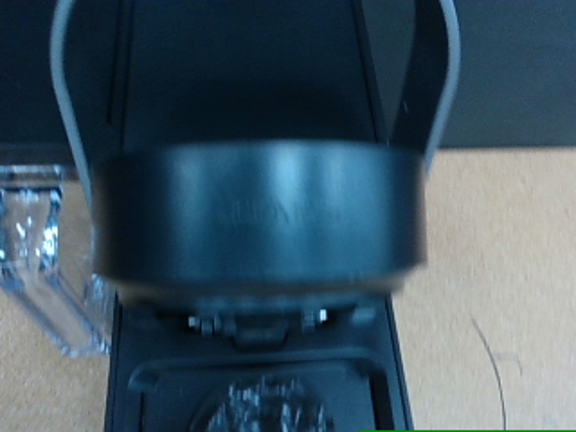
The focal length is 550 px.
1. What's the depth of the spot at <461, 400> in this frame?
496 millimetres.
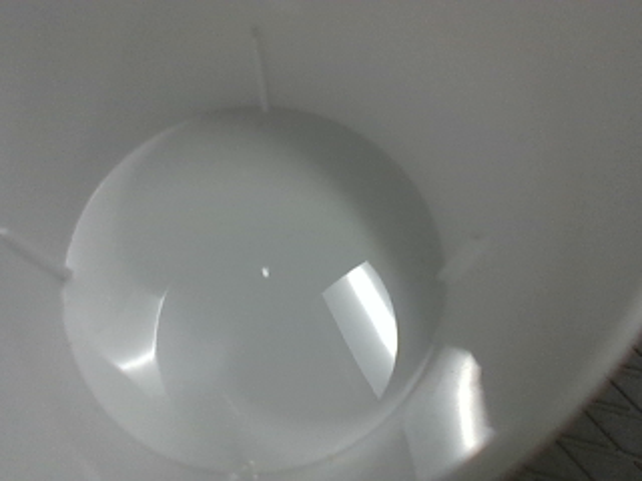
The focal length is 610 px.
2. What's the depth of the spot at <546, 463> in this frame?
139 millimetres.
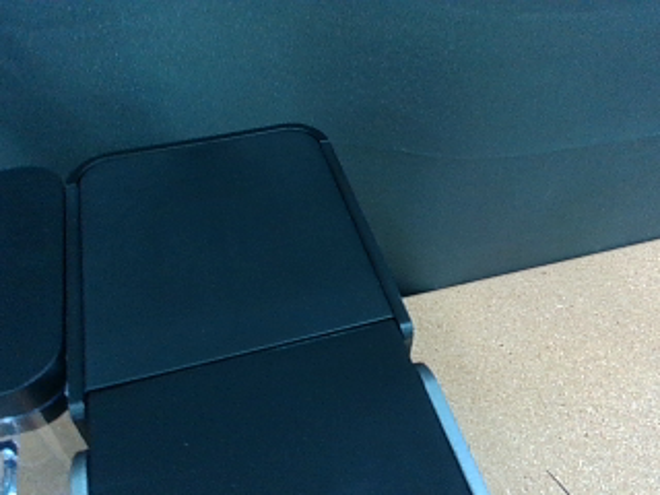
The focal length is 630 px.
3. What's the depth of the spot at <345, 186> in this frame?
280 millimetres.
